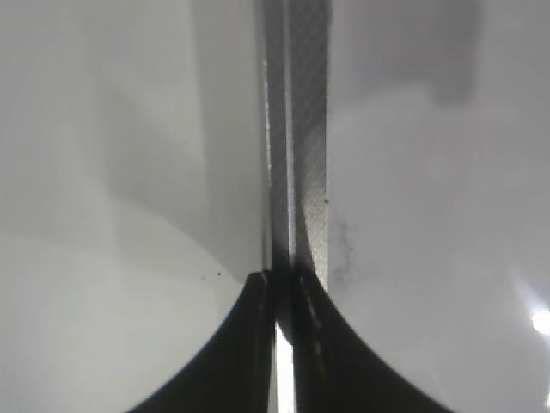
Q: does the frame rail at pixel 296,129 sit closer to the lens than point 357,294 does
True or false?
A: true
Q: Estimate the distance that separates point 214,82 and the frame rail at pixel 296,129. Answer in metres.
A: 0.025 metres or so.
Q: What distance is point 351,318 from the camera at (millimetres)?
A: About 134 millimetres.
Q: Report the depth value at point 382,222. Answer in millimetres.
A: I'd estimate 124 millimetres.
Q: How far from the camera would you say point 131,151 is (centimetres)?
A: Its depth is about 11.2 centimetres.
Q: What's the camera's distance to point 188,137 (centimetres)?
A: Around 11.2 centimetres.
